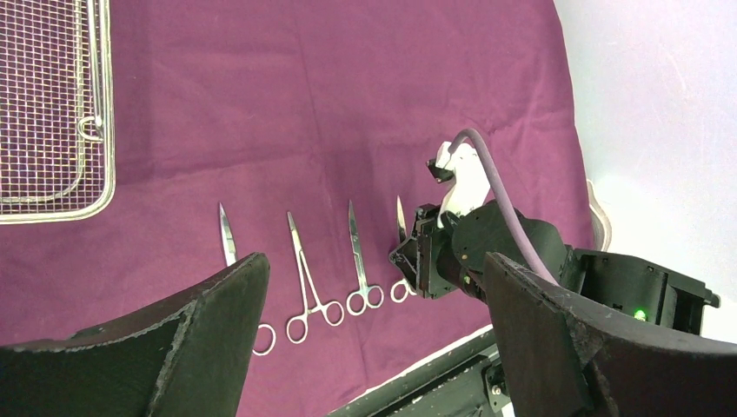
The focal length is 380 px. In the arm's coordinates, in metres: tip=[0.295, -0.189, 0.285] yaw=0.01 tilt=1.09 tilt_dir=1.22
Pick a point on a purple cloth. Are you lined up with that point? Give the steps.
Purple cloth: at (293, 102)
Spot straight below the gripper: (225, 252)
Error right in the picture ≈ 0.063 m
Error up in the picture ≈ 0.165 m
Picture right, in the arm's axes = (cos(yaw), sin(yaw)) = (cos(0.01), sin(0.01)) = (1.000, 0.010)
Picture up, in the arm's axes = (-sin(yaw), cos(yaw)) = (-0.010, 1.000)
Move = error right · picture right + error up · picture up = 0.063 · (1.000, 0.010) + 0.165 · (-0.010, 1.000) = (0.061, 0.166) m
Goal = tip + move = (0.295, -0.189) + (0.061, 0.166) = (0.356, -0.023) m
Distance to move = √(0.061² + 0.166²) = 0.177 m
Lined up (within 0.02 m)? 0.177 ≥ 0.02, so no
